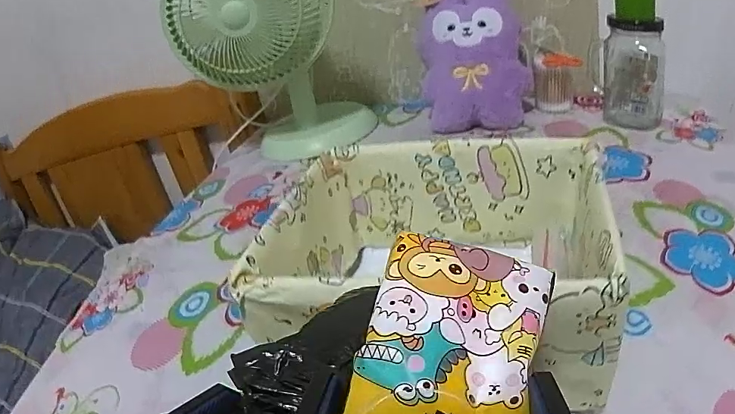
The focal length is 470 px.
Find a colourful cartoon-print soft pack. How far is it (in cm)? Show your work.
Position in the image: (458, 315)
Edges: (362, 345), (526, 383)
Apparent size = √((526 − 362)² + (383 − 345)²) = 168 px
Actual size ≈ 4.2 cm
Depth = focal length × actual size / apparent size = 470 × 4.2 / 168 = 11.8 cm
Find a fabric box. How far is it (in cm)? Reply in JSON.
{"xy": [505, 192], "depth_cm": 32.5}
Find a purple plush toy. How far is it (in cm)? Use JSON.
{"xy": [475, 83], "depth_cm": 54.2}
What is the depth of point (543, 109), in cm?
61.0
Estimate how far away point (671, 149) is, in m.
0.48
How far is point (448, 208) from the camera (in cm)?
34.2
